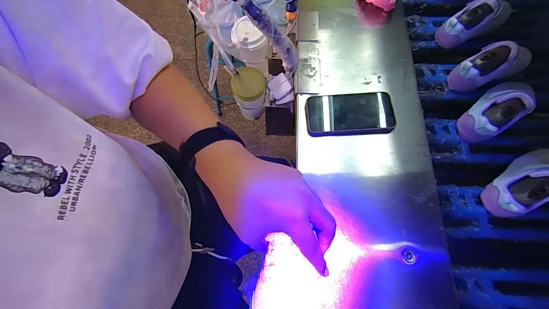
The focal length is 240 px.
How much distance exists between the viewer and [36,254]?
179mm

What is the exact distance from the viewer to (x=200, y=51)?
1559mm

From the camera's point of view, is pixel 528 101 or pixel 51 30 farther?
pixel 528 101

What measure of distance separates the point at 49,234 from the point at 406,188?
0.47 metres

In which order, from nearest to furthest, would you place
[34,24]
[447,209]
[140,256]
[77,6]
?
[34,24], [77,6], [140,256], [447,209]

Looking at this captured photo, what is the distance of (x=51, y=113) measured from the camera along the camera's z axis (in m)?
0.19

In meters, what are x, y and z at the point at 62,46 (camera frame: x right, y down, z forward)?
(-0.179, -0.091, 0.199)

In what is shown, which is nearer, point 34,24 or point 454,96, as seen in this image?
point 34,24

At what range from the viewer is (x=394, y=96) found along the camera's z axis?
472mm

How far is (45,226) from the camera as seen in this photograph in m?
0.18

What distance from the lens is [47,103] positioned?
0.18 m

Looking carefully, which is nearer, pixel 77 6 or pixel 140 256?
pixel 77 6

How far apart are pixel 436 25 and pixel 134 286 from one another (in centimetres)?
81.4

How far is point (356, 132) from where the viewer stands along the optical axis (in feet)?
1.45

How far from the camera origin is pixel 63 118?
19.5cm

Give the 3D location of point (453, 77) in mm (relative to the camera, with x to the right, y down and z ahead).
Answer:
(382, -163, 503)

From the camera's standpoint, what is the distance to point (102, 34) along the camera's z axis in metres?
0.23

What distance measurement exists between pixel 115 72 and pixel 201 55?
145.0cm

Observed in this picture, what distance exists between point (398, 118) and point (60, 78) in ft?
1.58

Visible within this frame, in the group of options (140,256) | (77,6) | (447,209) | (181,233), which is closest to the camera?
(77,6)

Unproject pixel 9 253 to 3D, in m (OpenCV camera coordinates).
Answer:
(-0.185, 0.069, 0.165)

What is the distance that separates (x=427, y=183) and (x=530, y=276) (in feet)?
0.75

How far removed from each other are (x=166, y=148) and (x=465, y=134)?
608 millimetres
